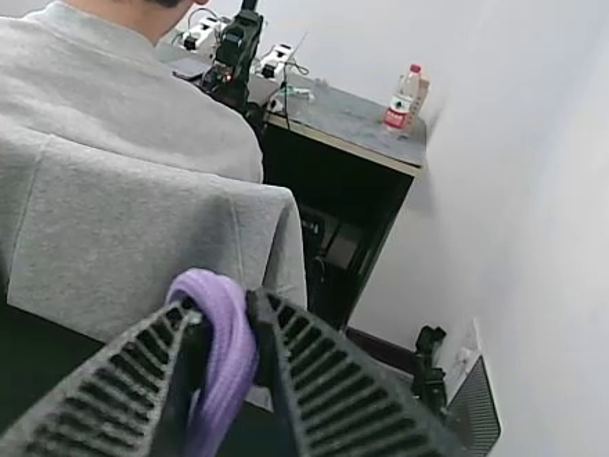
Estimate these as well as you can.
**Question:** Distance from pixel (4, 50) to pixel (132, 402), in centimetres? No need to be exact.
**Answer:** Looks like 65 cm.

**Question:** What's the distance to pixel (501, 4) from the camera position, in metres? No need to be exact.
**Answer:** Approximately 2.06 m.

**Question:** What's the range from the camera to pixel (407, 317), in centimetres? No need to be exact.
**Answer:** 243 cm, roughly.

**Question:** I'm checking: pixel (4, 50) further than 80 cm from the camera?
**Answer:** No.

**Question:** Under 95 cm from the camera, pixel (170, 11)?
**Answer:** Yes.

